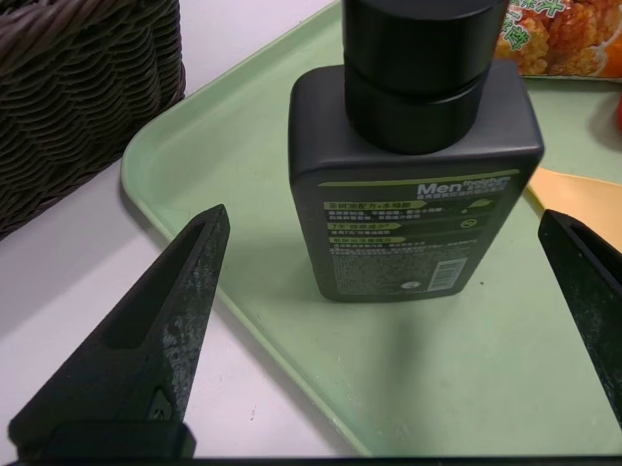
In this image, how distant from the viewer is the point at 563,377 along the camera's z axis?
159 millimetres

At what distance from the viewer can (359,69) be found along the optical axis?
0.084m

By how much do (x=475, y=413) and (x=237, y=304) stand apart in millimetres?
110

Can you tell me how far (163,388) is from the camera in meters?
0.080

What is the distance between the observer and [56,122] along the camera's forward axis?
7.47 inches

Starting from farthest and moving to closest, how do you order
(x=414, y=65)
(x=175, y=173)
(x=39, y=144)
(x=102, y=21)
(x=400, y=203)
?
(x=175, y=173) → (x=39, y=144) → (x=102, y=21) → (x=400, y=203) → (x=414, y=65)

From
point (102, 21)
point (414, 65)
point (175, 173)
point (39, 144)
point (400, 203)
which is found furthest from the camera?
point (175, 173)

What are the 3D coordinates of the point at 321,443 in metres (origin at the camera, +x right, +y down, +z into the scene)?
(0.004, 0.082, 0.163)

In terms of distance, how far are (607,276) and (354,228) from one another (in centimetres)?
6.4

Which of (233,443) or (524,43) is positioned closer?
(233,443)

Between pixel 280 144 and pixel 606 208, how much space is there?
16.7 cm

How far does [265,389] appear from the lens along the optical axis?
6.89 inches

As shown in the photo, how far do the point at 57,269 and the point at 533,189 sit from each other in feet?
0.774

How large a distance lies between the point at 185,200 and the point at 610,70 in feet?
0.775

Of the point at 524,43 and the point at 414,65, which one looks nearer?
the point at 414,65

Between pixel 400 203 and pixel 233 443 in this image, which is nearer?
pixel 400 203

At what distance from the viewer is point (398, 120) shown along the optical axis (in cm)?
8.7

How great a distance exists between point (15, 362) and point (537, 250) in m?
0.240

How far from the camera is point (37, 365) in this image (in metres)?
0.193

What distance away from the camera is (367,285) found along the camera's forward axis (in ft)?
0.529

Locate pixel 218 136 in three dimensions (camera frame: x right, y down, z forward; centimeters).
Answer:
(-5.1, -5.4, 23.9)

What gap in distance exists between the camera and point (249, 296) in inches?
7.57

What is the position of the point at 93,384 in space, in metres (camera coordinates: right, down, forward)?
(-0.034, 0.024, 0.069)
